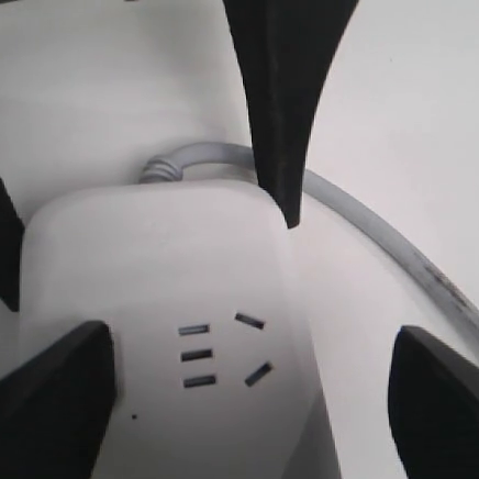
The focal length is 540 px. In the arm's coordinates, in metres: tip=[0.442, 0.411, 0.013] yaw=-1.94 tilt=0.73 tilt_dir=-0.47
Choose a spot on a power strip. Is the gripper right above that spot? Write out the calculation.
Power strip: pixel (218, 439)
Where the gripper would land: (252, 392)
Offset right in the picture: about -0.007 m
Offset up in the picture: about -0.010 m
Picture right, in the arm's axes = (cos(yaw), sin(yaw)) = (cos(-1.94), sin(-1.94)) = (-0.361, -0.933)
Picture up, in the arm's axes = (-sin(yaw), cos(yaw)) = (0.933, -0.361)
Move = offset right * picture right + offset up * picture up = -0.007 * (-0.361, -0.933) + (-0.010) * (0.933, -0.361) = (-0.007, 0.010) m
Goal = tip + move = (0.442, 0.411) + (-0.007, 0.010) = (0.435, 0.421) m
Length of the move = sqrt((-0.007)^2 + 0.010^2) = 0.012 m
Lined up (within 0.02 m)? 0.012 < 0.02, so yes
